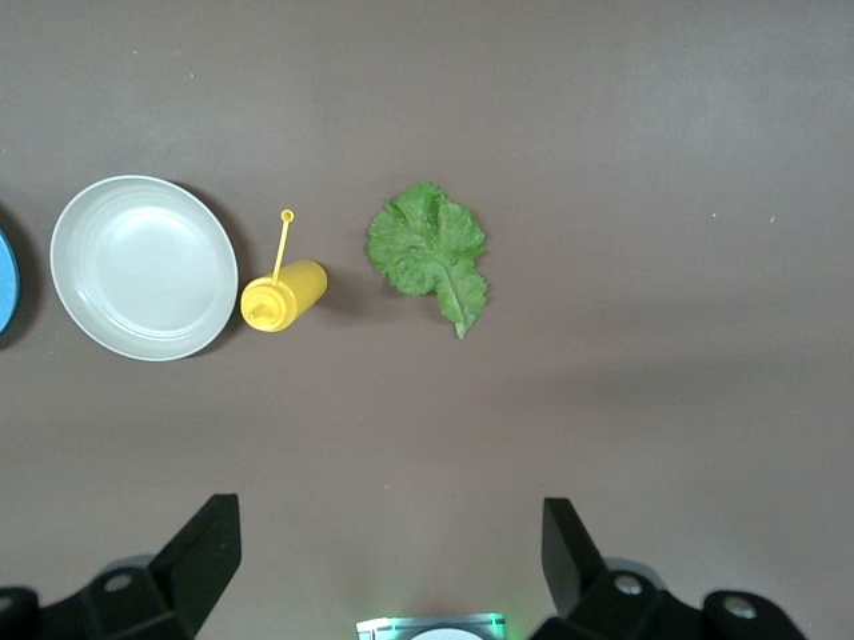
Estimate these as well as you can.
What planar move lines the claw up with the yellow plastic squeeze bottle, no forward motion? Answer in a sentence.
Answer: In its own frame, the gripper should go toward the yellow plastic squeeze bottle by 11.5 cm left and 4.8 cm up.
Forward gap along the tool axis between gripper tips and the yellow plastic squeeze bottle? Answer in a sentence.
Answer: The along-axis distance from the fingertips to the yellow plastic squeeze bottle works out to 27.0 cm.
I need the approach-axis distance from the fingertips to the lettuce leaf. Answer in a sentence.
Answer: The lettuce leaf lies ahead of the gripper tips, along the gripper axis, by 40.1 cm.
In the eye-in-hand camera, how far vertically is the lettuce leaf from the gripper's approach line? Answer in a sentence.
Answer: Measured in the wrist cam image, the lettuce leaf's vertical distance from the end effector's aim line is 10.2 cm up.
